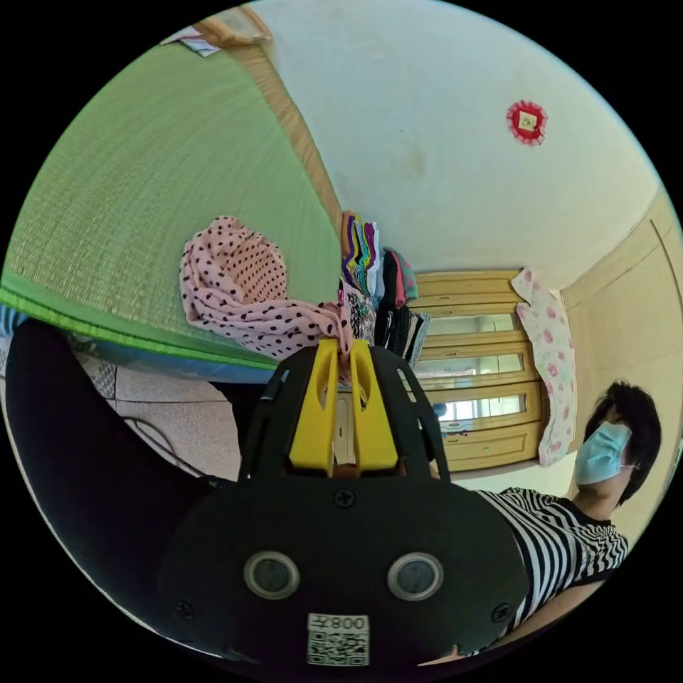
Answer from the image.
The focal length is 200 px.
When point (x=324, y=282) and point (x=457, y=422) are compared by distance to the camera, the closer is point (x=324, y=282).
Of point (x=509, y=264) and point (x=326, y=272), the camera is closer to point (x=326, y=272).
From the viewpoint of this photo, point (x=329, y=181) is 1103 millimetres away.
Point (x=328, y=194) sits 1093 millimetres from the camera.
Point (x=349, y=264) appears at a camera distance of 1362 millimetres.
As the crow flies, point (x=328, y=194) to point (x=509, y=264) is 2382 millimetres.
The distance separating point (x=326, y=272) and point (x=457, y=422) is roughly 2056 millimetres.
